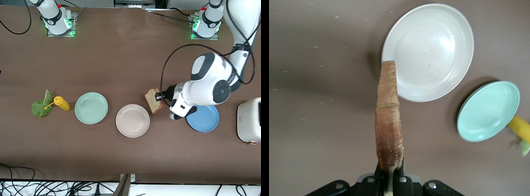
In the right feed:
farthest of the spot at (x=453, y=53) and the spot at (x=432, y=133) ... spot at (x=432, y=133)
distance camera to the spot at (x=350, y=46) (meters) ... 0.33
the spot at (x=383, y=104) depth from viewpoint (meters) ... 0.14
the spot at (x=327, y=147) camera depth (meters) ... 0.42
